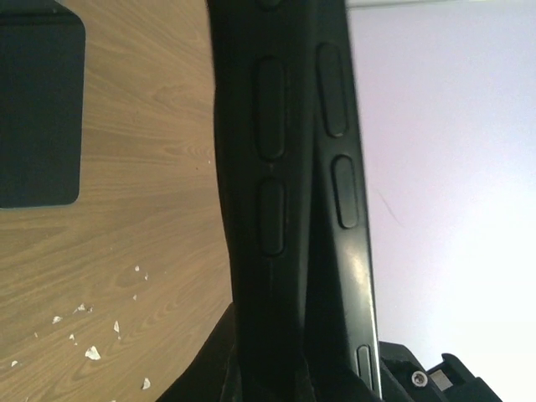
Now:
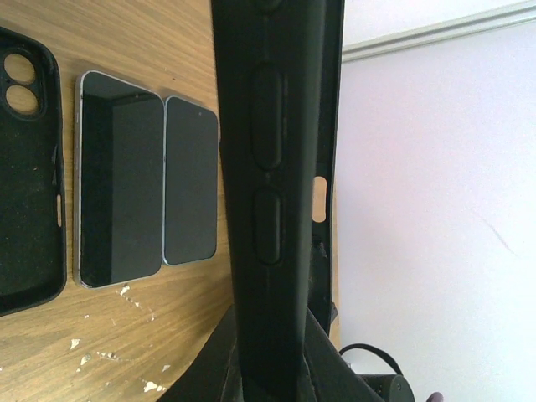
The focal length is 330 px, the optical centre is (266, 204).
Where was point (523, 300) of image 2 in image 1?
[400, 263]
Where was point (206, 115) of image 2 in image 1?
[65, 17]
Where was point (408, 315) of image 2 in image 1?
hidden
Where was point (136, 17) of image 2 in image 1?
out of view
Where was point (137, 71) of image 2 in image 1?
out of view
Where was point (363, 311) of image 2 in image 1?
hidden
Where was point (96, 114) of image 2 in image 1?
out of view
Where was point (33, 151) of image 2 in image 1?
out of view
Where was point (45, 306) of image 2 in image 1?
out of view
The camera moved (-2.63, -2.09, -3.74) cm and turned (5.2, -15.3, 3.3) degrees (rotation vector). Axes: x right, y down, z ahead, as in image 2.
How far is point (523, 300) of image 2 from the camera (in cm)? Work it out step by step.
In image 1: (400, 263)
Lens distortion: small
Corrected for the turn = (400, 263) rotated by (-5.2, 15.3, -3.3) degrees = (528, 295)
Disparity in x = 528 - 523 = 5 px, too small to triangulate
Depth by eye ≈ 61.1 cm
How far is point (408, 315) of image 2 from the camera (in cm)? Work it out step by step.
In image 1: hidden, so can't triangulate
Depth by eye ≈ 70.8 cm
